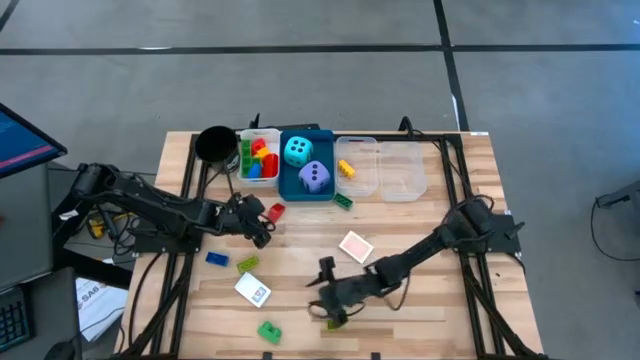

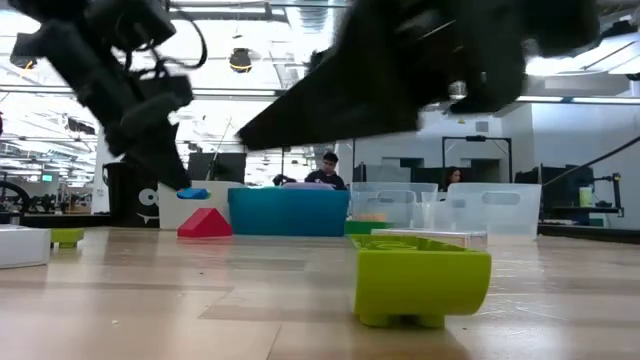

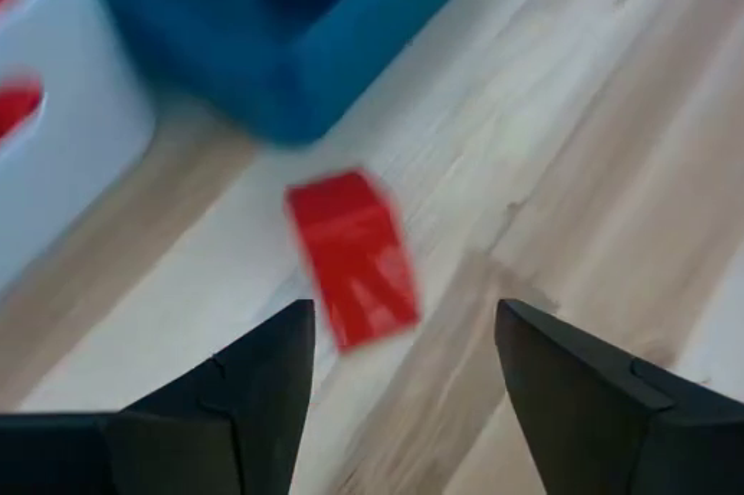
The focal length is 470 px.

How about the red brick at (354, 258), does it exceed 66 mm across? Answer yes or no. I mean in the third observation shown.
No.
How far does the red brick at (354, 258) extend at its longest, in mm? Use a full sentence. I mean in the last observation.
At full length, the red brick at (354, 258) measures close to 62 mm.
